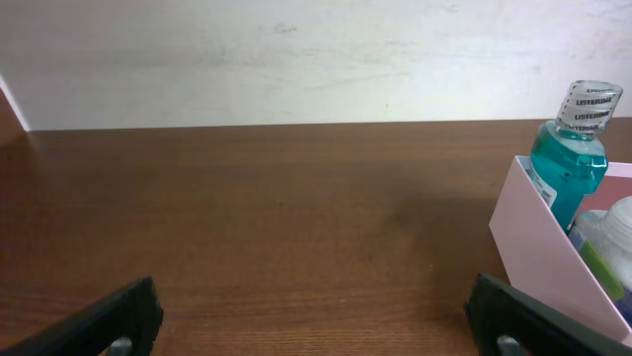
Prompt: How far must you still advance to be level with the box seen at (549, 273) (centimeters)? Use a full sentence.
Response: Projected onto the approach axis, the distance from the fingertips to the box seen at (549, 273) comes to 11.9 cm.

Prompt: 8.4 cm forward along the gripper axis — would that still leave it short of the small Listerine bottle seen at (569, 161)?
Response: yes

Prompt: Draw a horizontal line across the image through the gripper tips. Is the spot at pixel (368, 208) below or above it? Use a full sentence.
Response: The spot at pixel (368, 208) appears above the gripper tips in the image.

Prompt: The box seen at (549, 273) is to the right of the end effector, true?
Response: yes

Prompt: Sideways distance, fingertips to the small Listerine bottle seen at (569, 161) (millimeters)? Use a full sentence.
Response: Lining my fingers up with the small Listerine bottle seen at (569, 161) takes a sideways move of 199 mm to the right.

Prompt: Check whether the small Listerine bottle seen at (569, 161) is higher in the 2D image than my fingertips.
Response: Yes.

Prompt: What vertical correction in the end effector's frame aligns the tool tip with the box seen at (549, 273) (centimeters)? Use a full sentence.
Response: The up/down move of the end effector in its own frame that lines it up with the box seen at (549, 273) is 10.3 cm down.

